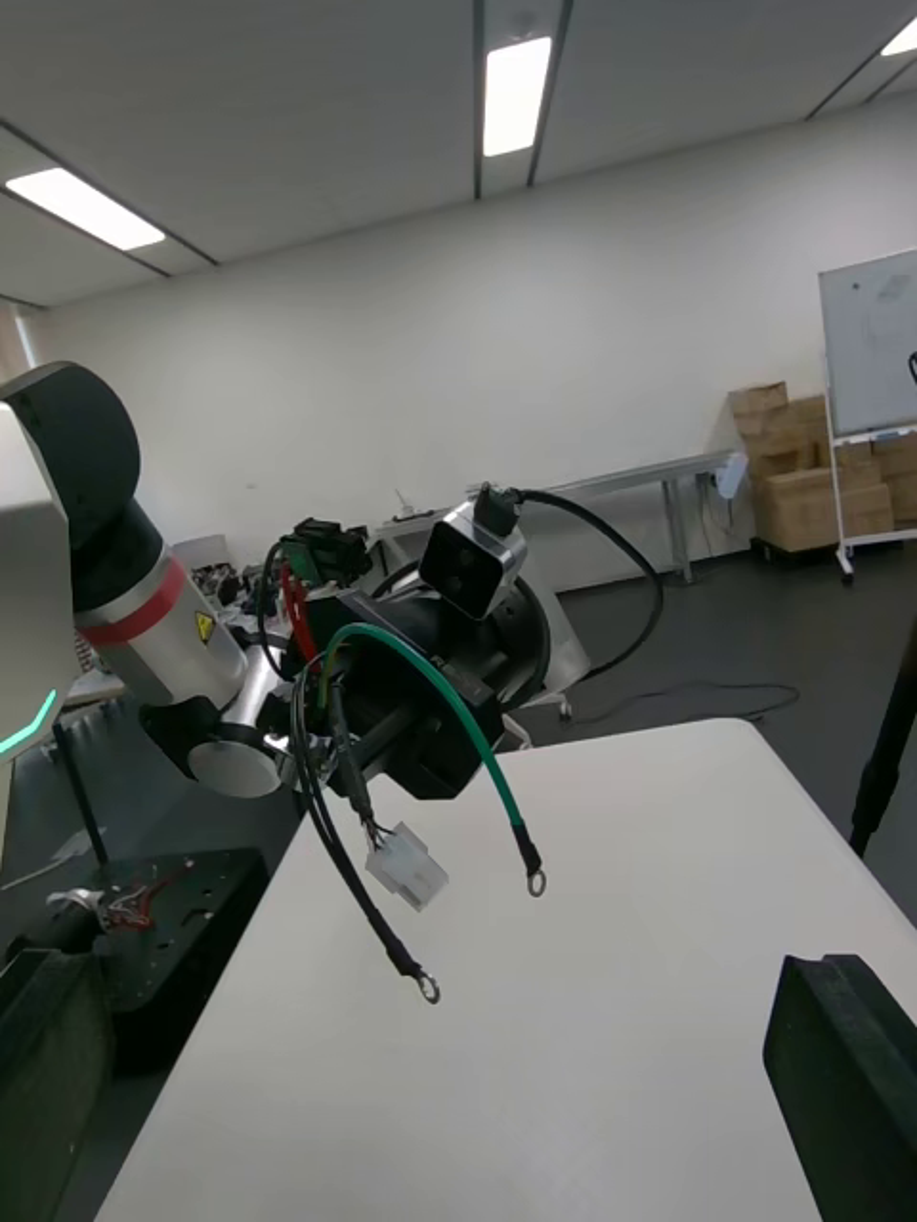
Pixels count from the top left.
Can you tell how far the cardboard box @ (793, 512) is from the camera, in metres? 4.448 metres
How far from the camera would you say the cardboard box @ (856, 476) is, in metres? 4.357 metres
